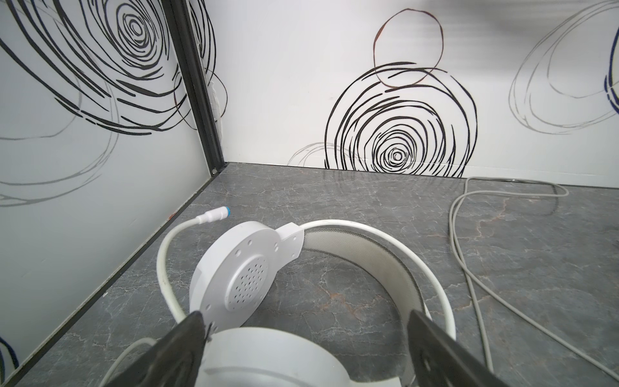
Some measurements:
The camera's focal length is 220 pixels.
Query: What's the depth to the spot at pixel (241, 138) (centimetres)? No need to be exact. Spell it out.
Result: fifty-three centimetres
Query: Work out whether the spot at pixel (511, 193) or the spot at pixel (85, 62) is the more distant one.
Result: the spot at pixel (511, 193)
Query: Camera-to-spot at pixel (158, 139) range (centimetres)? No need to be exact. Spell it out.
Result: thirty-nine centimetres
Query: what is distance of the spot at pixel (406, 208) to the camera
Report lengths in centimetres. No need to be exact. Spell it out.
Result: thirty-six centimetres
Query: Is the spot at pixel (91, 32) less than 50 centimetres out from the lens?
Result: yep
